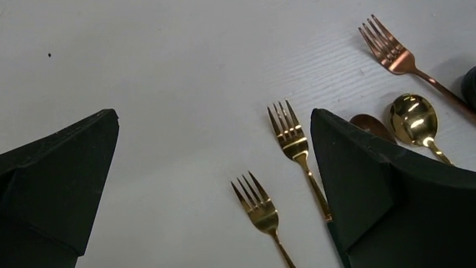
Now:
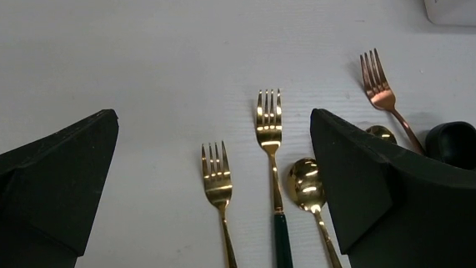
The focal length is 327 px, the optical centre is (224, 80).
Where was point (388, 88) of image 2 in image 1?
[403, 49]
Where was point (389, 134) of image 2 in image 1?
[418, 100]
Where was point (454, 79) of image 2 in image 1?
[474, 8]
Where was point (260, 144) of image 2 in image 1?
[289, 157]
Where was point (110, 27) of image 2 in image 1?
[109, 96]
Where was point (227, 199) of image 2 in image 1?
[275, 225]
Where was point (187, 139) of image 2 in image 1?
[218, 177]
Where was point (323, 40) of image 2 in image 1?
[315, 24]
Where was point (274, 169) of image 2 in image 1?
[310, 173]
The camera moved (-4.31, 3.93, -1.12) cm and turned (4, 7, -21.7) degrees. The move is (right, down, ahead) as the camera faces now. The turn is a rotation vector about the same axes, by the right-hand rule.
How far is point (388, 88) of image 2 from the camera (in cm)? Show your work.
Same point in image 1: (403, 49)
Lens distortion: small
With the camera's turn undone = (403, 49) rotated by (-4, -7, 21.7) degrees = (350, 130)
Parallax in y = 130 − 88 = 42 px
Pixels from centre = 130 − 80 = 50 px
Depth = (focal length × move down − pixels from centre × move ahead) / parallax = (327 × 3.93 − 50 × (-1.12)) / 42 = (1285.11 − (-56)) / 42 = 1341.11 / 42 = 31.9 cm
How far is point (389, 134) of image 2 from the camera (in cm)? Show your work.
Same point in image 1: (418, 100)
Lens distortion: small
With the camera's turn undone = (418, 100) rotated by (-4, -7, 21.7) degrees = (347, 181)
Parallax in y = 181 − 134 = 47 px
Pixels from centre = 181 − 80 = 101 px
Depth = (focal length × move down − pixels from centre × move ahead) / parallax = (327 × 3.93 − 101 × (-1.12)) / 47 = (1285.11 − (-113.12)) / 47 = 1398.23 / 47 = 29.7 cm
